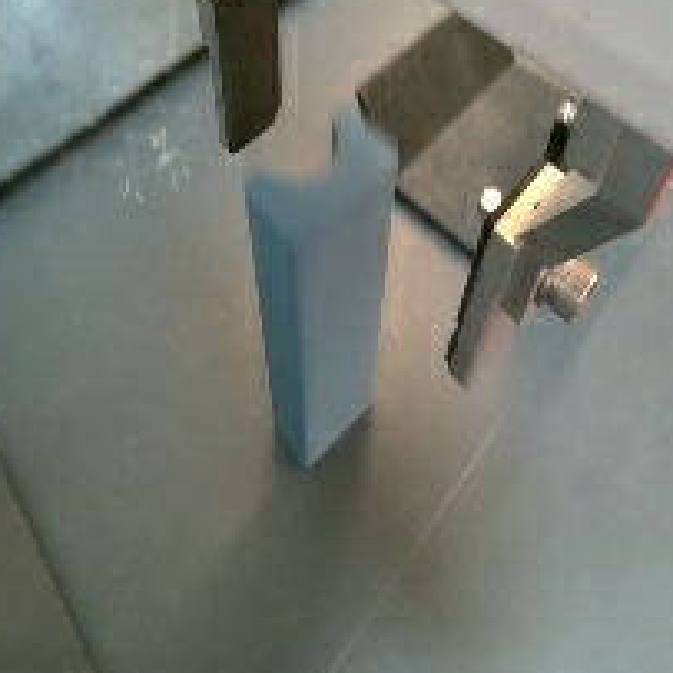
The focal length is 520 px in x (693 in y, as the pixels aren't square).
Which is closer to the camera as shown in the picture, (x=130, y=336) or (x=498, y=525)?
(x=498, y=525)

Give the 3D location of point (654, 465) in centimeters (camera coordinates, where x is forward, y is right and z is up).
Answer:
(21.5, 12.9, -3.9)

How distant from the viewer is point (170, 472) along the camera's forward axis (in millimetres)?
209

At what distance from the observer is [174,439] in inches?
8.48

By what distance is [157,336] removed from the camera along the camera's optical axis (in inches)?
9.39

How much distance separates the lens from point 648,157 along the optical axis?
8.2 cm

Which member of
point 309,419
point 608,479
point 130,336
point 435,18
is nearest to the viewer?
point 309,419

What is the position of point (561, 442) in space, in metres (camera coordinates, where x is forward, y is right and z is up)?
(0.218, 0.093, -0.033)

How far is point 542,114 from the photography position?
303mm

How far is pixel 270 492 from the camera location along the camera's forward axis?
0.677 feet

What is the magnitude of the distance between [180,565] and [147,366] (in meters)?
0.072

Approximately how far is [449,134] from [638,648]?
20.4 cm

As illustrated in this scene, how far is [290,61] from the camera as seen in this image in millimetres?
335

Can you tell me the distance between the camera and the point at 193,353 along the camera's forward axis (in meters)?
0.235

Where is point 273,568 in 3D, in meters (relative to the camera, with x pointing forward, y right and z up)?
(0.193, -0.024, -0.065)

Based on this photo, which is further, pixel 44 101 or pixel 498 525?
pixel 44 101

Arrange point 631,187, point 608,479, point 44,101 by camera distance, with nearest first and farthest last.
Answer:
point 631,187 → point 608,479 → point 44,101

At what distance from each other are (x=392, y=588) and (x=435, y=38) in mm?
220

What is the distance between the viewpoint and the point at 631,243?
26.9 centimetres

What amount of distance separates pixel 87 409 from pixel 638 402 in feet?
0.779

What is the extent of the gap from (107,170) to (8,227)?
5.6 cm

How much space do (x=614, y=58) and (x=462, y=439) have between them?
0.166m
